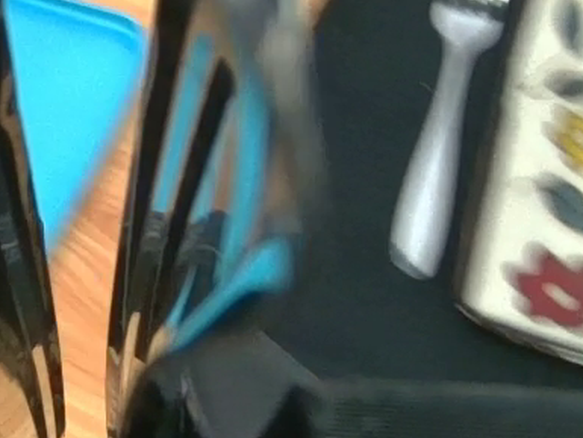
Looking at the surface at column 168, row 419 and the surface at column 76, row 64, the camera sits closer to the surface at column 168, row 419.
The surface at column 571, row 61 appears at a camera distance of 0.491 metres.
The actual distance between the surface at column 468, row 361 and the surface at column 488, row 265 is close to 0.041 metres.
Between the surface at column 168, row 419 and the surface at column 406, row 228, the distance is 0.372 metres.
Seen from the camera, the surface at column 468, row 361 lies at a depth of 0.413 metres.
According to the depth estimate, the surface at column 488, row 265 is 0.427 metres from the camera.
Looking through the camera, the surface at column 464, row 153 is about 0.467 metres away.
